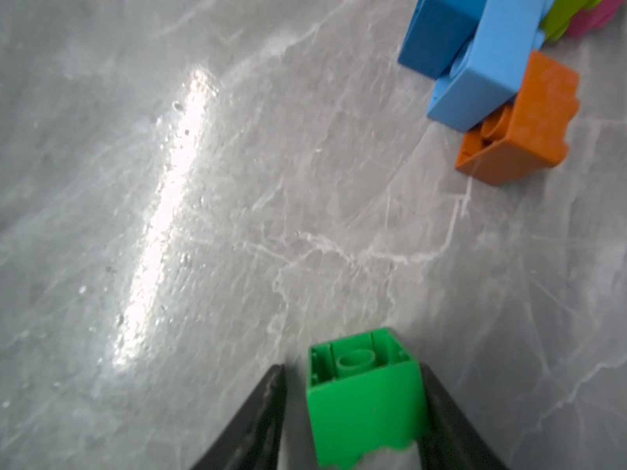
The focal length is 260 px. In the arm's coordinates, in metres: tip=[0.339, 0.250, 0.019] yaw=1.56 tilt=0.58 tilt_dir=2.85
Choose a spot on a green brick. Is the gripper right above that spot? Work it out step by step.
Green brick: pixel (364, 407)
Where the gripper would land: (342, 378)
Gap right in the picture ≈ 0.000 m
Gap up in the picture ≈ 0.006 m, ignoring height (the point only appears below the landing spot because of the viewpoint)
Picture right, in the arm's axes = (cos(yaw), sin(yaw)) = (cos(1.56), sin(1.56)) = (0.011, 1.000)
Picture up, in the arm's axes = (-sin(yaw), cos(yaw)) = (-1.000, 0.011)
Move = gap right × picture right + gap up × picture up = 0.000 × (0.011, 1.000) + 0.006 × (-1.000, 0.011) = (-0.006, 0.000) m
New position = tip + move = (0.339, 0.250) + (-0.006, 0.000) = (0.333, 0.250) m
Length of the move = √((-0.006)² + 0.000²) = 0.006 m
Lined up (within 0.02 m)? 0.006 < 0.02, so yes
